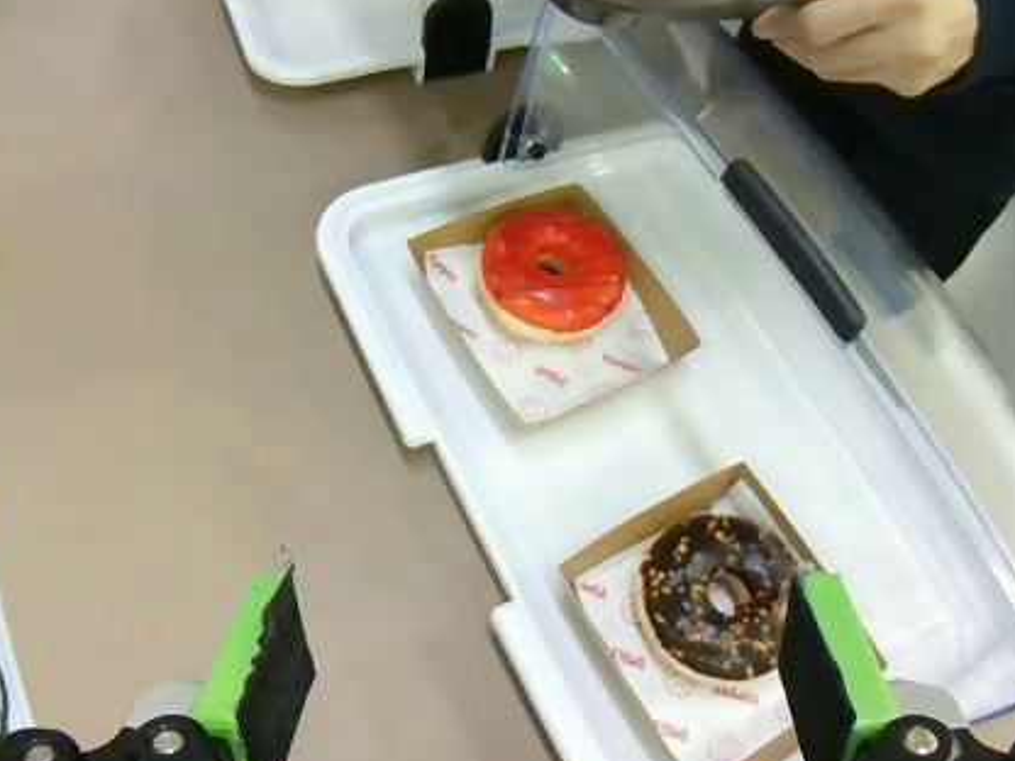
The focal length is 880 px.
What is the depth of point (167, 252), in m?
0.534
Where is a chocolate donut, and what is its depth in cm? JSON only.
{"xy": [716, 571], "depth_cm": 44.2}
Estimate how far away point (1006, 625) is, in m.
0.468
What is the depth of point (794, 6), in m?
0.402
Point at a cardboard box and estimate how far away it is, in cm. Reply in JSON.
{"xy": [696, 498], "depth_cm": 46.7}
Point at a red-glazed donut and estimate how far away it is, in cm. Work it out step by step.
Position in the image: (555, 269)
Endpoints: (481, 275), (625, 275)
Size in the image = 625 − 481 = 144 px
Actual size ≈ 8.7 cm
Depth = focal length × actual size / size in the image = 880 × 8.7 / 144 = 53.2 cm
